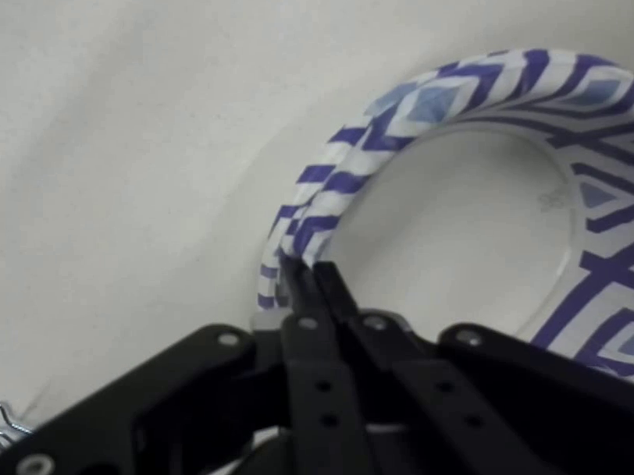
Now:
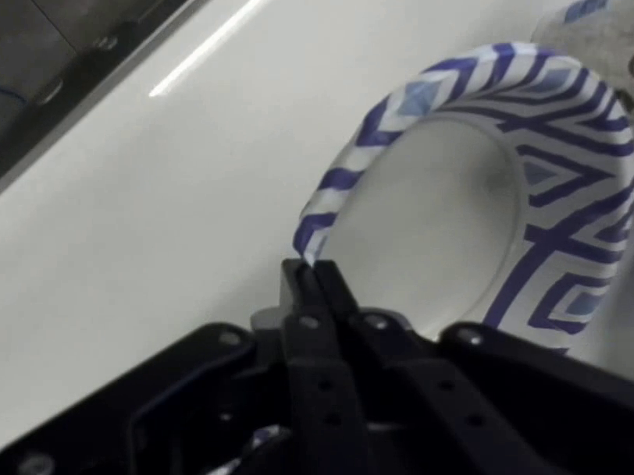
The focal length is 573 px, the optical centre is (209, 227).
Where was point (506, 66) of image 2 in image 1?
moved
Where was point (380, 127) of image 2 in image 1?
moved
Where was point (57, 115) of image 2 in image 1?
out of view
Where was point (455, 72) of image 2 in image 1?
moved
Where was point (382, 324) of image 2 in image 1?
on the gripper
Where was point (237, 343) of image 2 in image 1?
on the gripper
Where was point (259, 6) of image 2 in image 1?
out of view
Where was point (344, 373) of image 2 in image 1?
on the gripper
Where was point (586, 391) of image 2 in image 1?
on the gripper
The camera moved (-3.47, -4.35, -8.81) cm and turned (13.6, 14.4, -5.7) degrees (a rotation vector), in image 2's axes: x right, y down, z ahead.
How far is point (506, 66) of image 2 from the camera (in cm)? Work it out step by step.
Match in image 1: it moved, so can't triangulate
Depth ≈ 15.9 cm
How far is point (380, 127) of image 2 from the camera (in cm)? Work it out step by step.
Match in image 1: it moved, so can't triangulate
Depth ≈ 15.8 cm
